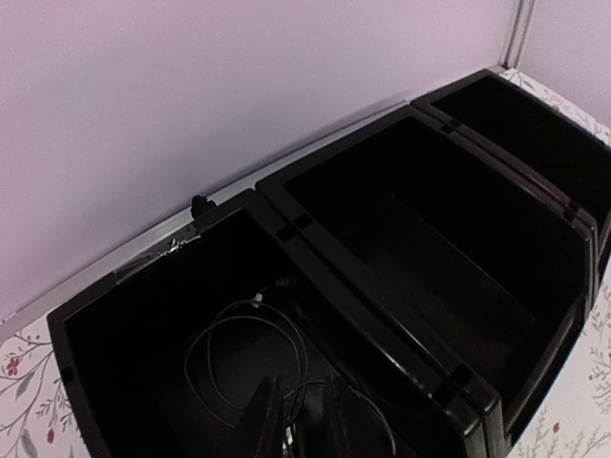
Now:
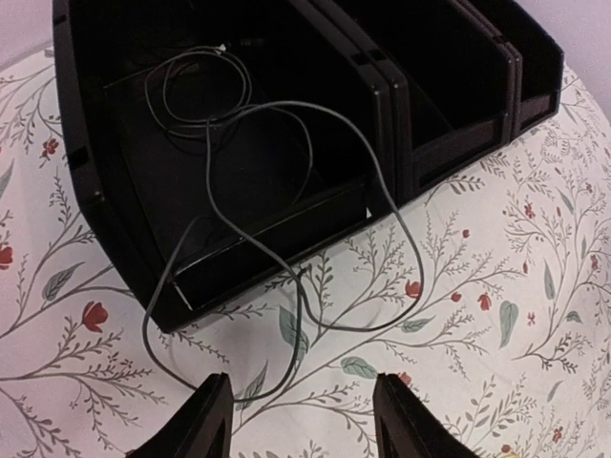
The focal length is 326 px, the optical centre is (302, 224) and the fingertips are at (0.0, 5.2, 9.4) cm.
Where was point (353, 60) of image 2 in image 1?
[437, 401]
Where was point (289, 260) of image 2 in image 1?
out of view
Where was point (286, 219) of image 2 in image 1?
out of view
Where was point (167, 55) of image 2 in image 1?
[201, 324]
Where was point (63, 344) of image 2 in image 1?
out of view
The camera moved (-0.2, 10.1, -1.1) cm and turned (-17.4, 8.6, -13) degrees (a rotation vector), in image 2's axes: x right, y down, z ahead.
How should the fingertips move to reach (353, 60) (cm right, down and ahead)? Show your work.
Same point in image 1: (437, 401)
Lens distortion: too large to triangulate
Estimated depth ≈ 12.3 cm
Right of the camera ≈ 2.1 cm
Down from the camera ≈ -6.8 cm
From the fingertips = (right, down, depth) - fingertips = (2.1, -6.8, 12.3) - (0.0, 5.2, 9.4) = (2.1, -12.0, 2.9) cm
Between the fingers? no
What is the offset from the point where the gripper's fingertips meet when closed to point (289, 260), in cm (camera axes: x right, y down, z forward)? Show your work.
Same point in image 1: out of view, so can't triangulate
Estimated depth ≈ 13.4 cm
Right of the camera = (x - centre x) × depth / focal length = (289 - 302) × 13.4 / 326 = -0.5 cm
Down from the camera = (y - centre y) × depth / focal length = (260 - 224) × 13.4 / 326 = 1.5 cm
From the fingertips = (right, down, depth) - fingertips = (-0.5, 1.5, 13.4) - (0.0, 5.2, 9.4) = (-0.5, -3.7, 4.0) cm
Between the fingers? no
